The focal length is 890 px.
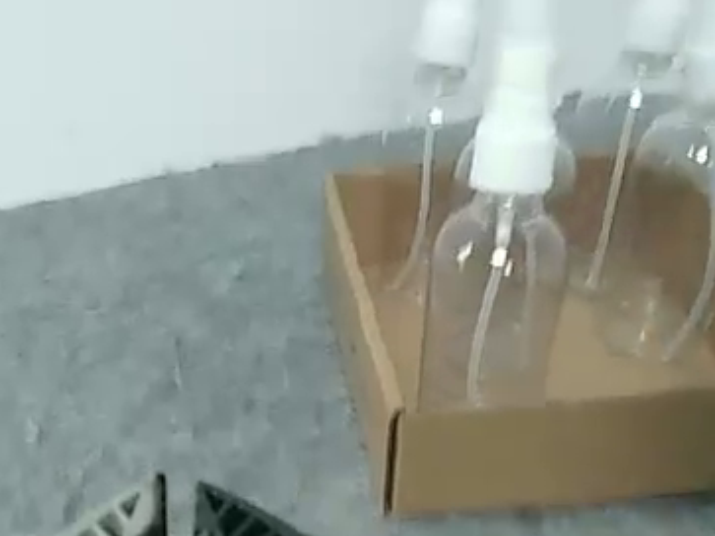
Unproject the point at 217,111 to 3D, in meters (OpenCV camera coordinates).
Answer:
(-0.091, -0.102, 0.584)

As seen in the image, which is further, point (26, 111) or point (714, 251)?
point (26, 111)

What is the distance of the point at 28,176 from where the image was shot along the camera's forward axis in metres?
0.55

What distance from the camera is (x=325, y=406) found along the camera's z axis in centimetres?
38.5

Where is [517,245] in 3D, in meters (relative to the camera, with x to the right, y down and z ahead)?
(0.055, -0.007, 0.317)

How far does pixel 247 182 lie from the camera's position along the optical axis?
565 millimetres

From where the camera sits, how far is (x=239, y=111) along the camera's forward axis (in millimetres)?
590

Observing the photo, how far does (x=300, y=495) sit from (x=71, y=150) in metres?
0.32

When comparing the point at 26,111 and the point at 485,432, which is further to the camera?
the point at 26,111

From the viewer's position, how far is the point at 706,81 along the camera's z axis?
0.38m

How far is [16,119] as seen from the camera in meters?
0.54

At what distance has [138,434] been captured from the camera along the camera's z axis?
0.37 m

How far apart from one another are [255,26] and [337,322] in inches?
8.99

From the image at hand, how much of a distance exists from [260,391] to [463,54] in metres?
0.17

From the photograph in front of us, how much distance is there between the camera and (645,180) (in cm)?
45.9

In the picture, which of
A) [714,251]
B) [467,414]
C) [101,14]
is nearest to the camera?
[467,414]

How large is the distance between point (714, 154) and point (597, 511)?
0.16 meters

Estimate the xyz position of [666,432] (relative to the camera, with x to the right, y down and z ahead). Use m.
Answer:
(0.107, 0.058, 0.321)

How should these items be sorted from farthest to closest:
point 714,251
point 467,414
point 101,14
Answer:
point 101,14, point 714,251, point 467,414

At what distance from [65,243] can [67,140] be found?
8.3 centimetres

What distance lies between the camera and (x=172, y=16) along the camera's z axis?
541 mm

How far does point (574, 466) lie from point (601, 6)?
0.41 meters
